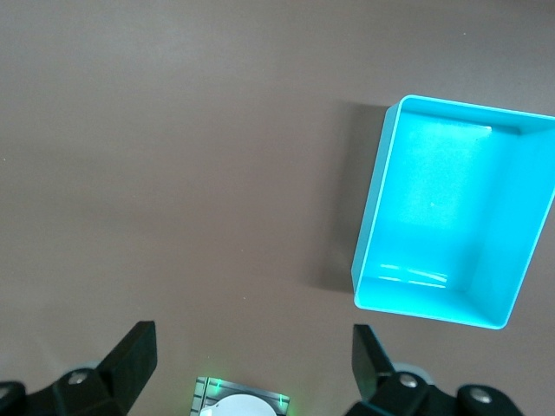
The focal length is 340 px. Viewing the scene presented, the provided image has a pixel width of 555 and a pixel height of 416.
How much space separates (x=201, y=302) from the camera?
0.642 metres

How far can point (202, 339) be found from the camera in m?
0.663

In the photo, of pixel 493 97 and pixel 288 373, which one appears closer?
pixel 493 97

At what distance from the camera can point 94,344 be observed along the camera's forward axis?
68.0 centimetres

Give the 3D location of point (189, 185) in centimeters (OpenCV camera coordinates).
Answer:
(-15.7, -4.1, 58.6)

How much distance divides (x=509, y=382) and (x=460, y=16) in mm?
667

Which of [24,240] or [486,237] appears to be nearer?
[486,237]

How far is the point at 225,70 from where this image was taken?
21.10 inches

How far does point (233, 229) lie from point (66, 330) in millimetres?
416

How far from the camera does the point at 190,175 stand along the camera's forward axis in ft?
1.908

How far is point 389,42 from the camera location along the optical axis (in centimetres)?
51.3

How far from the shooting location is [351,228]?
0.590 metres

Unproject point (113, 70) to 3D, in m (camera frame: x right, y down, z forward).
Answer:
(-0.272, -0.227, 0.545)

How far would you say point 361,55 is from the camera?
520 mm

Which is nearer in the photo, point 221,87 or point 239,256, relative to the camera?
point 221,87

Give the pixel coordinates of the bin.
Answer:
(374, 224)

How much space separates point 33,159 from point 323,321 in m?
0.602

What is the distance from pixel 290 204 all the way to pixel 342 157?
0.120 meters
